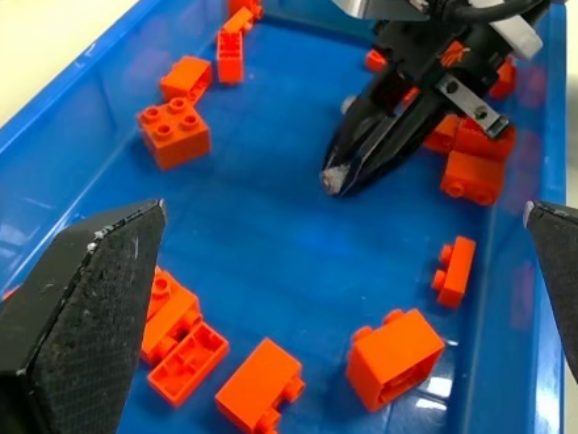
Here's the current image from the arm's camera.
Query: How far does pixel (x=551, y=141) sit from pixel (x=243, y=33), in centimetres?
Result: It comes to 21.8 cm.
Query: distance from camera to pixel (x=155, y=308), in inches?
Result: Maybe 8.6 in.
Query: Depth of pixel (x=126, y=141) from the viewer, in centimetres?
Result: About 28.9 cm from the camera.
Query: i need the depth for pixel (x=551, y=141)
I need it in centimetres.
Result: Estimated at 23.1 cm.
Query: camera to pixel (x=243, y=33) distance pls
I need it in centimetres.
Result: I'd say 35.7 cm.
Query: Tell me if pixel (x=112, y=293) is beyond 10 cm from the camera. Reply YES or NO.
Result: NO
